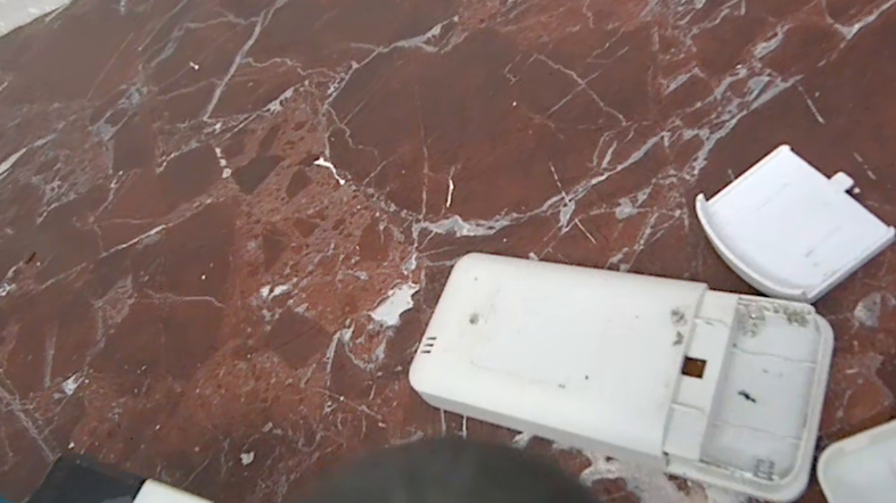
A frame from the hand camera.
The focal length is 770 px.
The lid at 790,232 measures 4.8 cm across.
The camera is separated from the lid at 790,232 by 24.9 cm.
